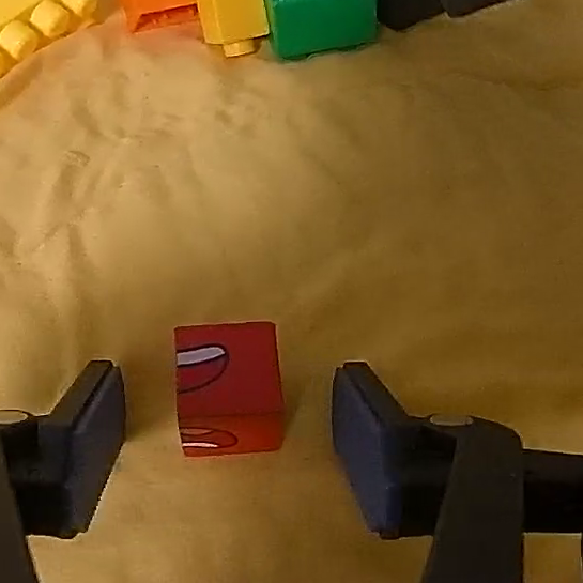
**Question:** The red printed cube at [229, 387] is the target. Does the small yellow brick at [231, 13] need to go farther from the camera or closer to it to reach it? Answer with one word.
**Answer:** closer

**Question:** Down or up: in the picture, where is the small yellow brick at [231, 13] compared with the red printed cube at [229, 387]?
**Answer:** up

**Question:** quick one: in the image, would the long yellow brick at [15, 24] go down or up to get to the red printed cube at [229, 387]?
**Answer:** down

**Question:** In this image, would the red printed cube at [229, 387] be right or left of the long yellow brick at [15, 24]?
**Answer:** right

**Question:** right or left: where does the small yellow brick at [231, 13] have to go to get to the long yellow brick at [15, 24]?
**Answer:** left

**Question:** Quick check: is the red printed cube at [229, 387] more than 5 centimetres wide? Write 1 for yes and 0 for no.
**Answer:** 0

**Question:** If a person carried the long yellow brick at [15, 24] to the red printed cube at [229, 387], would they be moving it farther from the camera or closer to the camera?
**Answer:** closer

